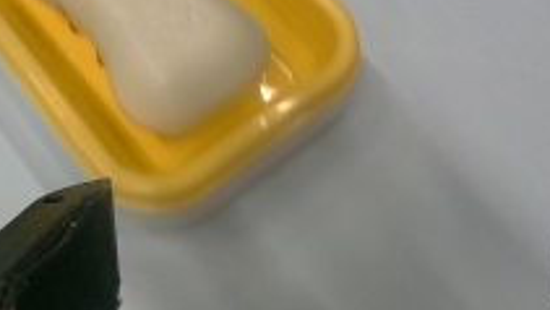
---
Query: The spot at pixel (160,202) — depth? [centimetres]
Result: 15.6
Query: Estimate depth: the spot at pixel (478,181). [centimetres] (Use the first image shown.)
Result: 20.3
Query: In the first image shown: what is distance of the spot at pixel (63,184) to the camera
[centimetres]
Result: 19.1
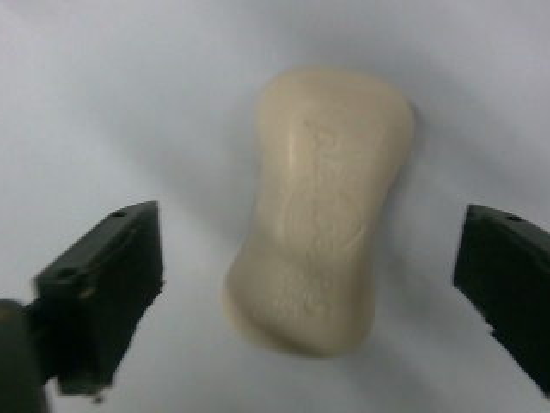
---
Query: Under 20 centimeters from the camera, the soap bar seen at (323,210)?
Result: yes
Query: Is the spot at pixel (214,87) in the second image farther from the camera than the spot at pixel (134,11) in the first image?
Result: no
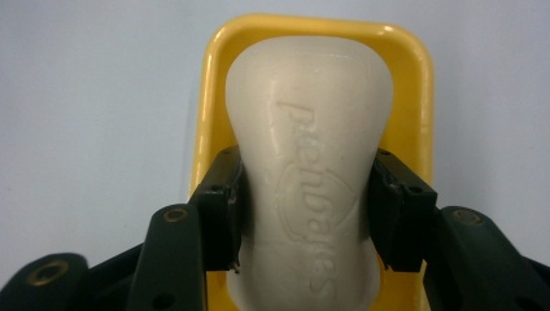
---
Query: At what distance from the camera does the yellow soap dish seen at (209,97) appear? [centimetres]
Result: 11.2
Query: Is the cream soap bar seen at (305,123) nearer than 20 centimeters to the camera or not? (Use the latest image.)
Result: yes
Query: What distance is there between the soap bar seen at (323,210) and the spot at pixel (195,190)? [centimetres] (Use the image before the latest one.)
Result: 5.6
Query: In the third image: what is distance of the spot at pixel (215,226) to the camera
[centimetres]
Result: 6.9
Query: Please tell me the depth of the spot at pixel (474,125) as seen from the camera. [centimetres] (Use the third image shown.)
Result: 14.8
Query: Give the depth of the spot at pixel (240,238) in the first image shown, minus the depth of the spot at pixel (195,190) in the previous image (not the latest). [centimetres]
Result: 4.5
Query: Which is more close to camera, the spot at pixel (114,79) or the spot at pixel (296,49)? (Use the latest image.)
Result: spot at pixel (296,49)
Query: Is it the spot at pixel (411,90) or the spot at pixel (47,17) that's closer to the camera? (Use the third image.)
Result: spot at pixel (411,90)
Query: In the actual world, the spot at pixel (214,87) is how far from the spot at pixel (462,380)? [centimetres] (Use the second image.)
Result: 15.2
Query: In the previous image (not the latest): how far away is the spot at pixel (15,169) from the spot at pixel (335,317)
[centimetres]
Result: 13.2
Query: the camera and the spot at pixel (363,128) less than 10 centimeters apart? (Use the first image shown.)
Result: no
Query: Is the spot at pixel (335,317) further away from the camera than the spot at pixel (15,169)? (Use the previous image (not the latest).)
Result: no
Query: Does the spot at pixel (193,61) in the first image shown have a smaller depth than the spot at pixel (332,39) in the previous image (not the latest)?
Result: no
